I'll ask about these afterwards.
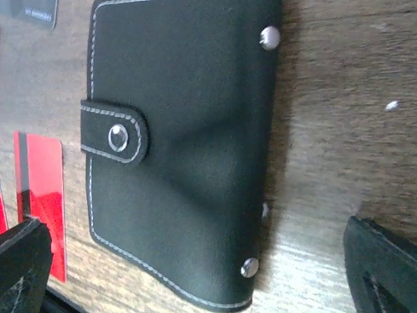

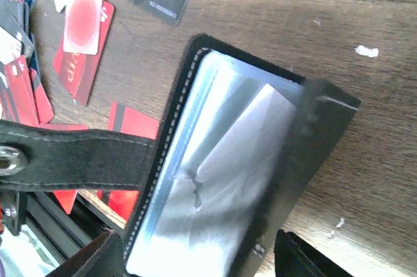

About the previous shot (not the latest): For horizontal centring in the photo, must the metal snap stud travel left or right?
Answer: Right.
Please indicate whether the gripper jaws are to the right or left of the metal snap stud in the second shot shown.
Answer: Right.
